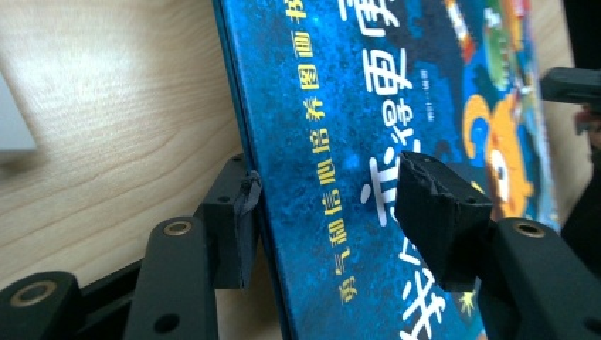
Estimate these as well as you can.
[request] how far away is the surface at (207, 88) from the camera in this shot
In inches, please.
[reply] Somewhere near 5.2 in.
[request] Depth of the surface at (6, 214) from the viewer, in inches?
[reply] The camera is 3.8 in from the surface at (6, 214).
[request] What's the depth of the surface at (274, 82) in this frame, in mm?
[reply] Somewhere near 92 mm.
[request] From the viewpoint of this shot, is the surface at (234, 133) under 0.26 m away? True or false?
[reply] True
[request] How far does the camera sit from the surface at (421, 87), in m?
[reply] 0.160 m, roughly.
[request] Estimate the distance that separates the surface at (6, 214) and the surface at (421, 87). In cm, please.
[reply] About 17.8 cm apart.
